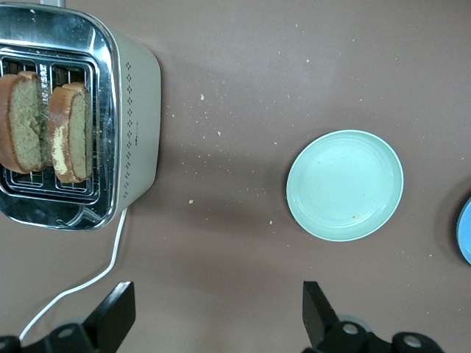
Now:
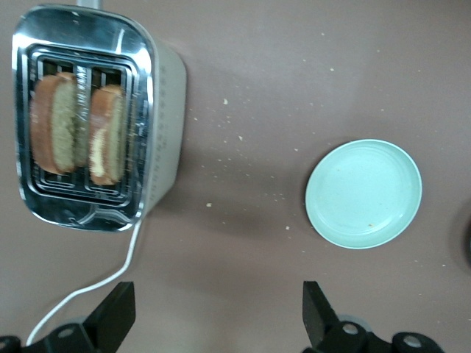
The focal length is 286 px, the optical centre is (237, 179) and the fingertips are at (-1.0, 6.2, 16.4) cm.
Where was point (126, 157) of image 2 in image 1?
[93, 154]
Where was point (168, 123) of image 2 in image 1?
[142, 121]
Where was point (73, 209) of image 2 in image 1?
[44, 208]
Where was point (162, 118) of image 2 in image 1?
[130, 114]
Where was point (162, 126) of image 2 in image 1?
[131, 122]
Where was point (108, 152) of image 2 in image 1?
[70, 150]
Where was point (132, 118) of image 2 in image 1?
[96, 115]
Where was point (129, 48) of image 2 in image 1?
[89, 45]
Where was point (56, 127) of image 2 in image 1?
[17, 126]
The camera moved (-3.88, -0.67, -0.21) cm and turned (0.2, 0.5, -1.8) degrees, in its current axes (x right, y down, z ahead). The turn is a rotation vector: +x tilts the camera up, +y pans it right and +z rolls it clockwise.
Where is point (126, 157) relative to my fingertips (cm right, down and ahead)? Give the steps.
Same point in image 1: (93, 154)
Lens distortion: small
Corrected for the turn = (93, 154) rotated by (-0.2, -0.5, 1.8) degrees = (91, 150)
Disparity in x = 91 - 126 = -35 px
Pixels from centre = 91 - 237 = -146 px
Depth = (focal length * move right - pixels from centre * move ahead) / disparity = (286 * (-3.88) - (-146) * (-0.21)) / (-35) = (-1109.68 - 30.66) / (-35) = -1140.34 / (-35) = 32.6 cm
Right of the camera ≈ -12.8 cm
Down from the camera ≈ -2.6 cm
Offset = (right, down, depth) - fingertips = (-12.8, -2.6, 32.6) - (-1.0, 6.2, 16.4) = (-11.8, -8.8, 16.2) cm
Is that point where the fingertips would close? no
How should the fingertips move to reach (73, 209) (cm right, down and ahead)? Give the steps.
Same point in image 1: (44, 208)
Lens distortion: small
Corrected for the turn = (44, 208) rotated by (-0.2, -0.5, 1.8) degrees = (39, 203)
Disparity in x = 39 - 73 = -34 px
Pixels from centre = 39 - 237 = -198 px
Depth = (focal length * move right - pixels from centre * move ahead) / disparity = (286 * (-3.88) - (-198) * (-0.21)) / (-34) = (-1109.68 - 41.58) / (-34) = -1151.26 / (-34) = 33.9 cm
Right of the camera ≈ -19.7 cm
Down from the camera ≈ 3.5 cm
Offset = (right, down, depth) - fingertips = (-19.7, 3.5, 33.9) - (-1.0, 6.2, 16.4) = (-18.7, -2.7, 17.5) cm
Is that point where the fingertips would close? no
